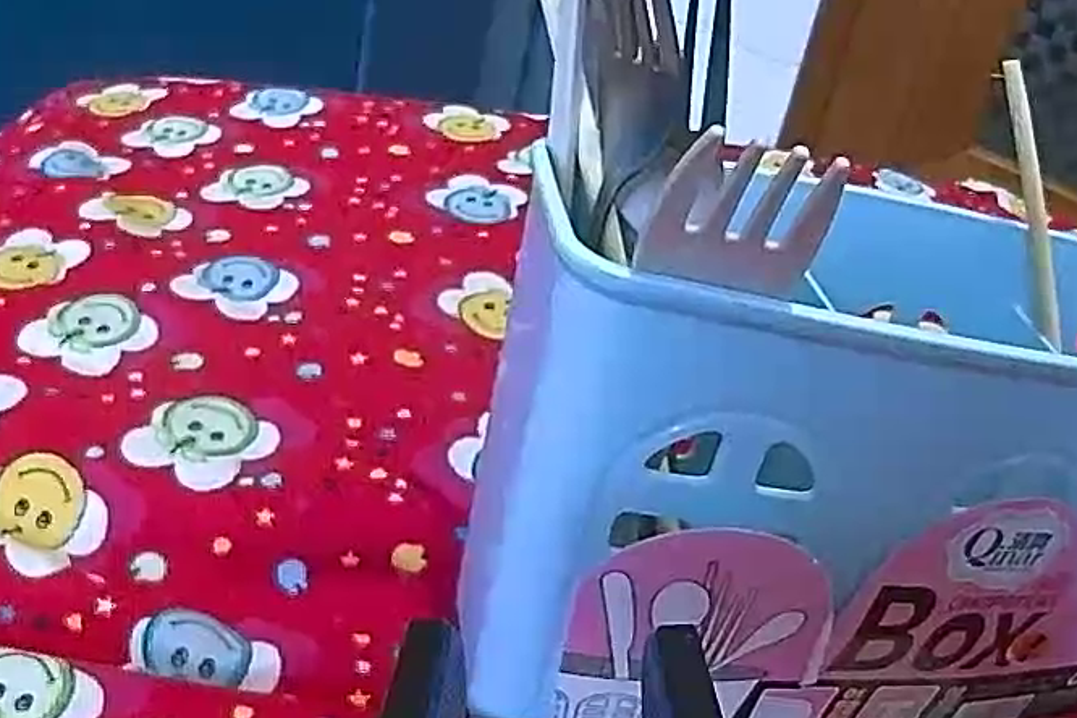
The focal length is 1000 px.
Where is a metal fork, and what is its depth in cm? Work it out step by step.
Location: (696, 238)
Endpoints: (660, 194), (827, 234)
Span in pixels = sqrt((827 - 660)**2 + (234 - 194)**2) = 172 px
Actual span ~ 2.5 cm
Depth = focal length * actual span / span in pixels = 1000 * 2.5 / 172 = 14.5 cm
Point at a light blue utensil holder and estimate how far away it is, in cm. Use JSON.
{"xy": [903, 419], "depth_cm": 16.6}
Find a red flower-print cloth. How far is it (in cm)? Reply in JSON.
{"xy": [147, 442], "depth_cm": 24.8}
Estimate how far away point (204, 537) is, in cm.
23.6
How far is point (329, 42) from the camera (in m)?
0.92
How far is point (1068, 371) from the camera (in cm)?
16.3
